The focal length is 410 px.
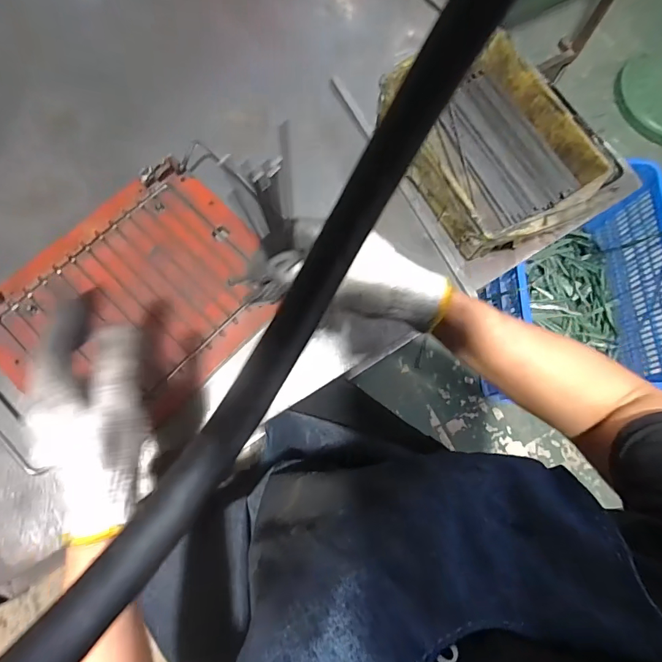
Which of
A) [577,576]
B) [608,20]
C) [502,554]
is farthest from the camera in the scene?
[608,20]

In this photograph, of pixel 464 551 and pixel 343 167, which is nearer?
pixel 464 551

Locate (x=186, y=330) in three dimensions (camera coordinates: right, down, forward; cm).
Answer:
(-16.1, -0.1, 45.5)

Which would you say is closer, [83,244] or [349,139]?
[83,244]

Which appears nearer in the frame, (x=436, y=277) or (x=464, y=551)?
(x=464, y=551)

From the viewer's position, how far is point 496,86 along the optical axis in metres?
0.529

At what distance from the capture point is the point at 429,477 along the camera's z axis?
29.6 centimetres

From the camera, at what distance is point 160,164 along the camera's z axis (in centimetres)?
48.6

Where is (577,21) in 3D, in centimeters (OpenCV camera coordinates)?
(92.2, -116.1, 153.5)

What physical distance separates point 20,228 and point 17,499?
30.2 centimetres

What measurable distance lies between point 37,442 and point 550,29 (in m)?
2.115

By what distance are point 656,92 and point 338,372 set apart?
1724 mm

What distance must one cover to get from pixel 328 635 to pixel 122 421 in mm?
184

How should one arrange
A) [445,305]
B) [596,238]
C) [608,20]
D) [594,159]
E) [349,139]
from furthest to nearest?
[608,20], [596,238], [349,139], [594,159], [445,305]

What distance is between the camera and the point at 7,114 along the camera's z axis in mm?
519

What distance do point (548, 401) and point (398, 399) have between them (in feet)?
2.677

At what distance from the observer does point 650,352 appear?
1.022 metres

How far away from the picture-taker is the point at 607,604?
0.572ft

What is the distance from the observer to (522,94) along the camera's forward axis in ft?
1.653

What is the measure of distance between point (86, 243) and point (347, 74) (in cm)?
40.6

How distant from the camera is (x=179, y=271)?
18.59 inches

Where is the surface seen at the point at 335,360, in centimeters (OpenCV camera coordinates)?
(0.5, 3.4, 47.7)

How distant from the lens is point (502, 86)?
523 mm
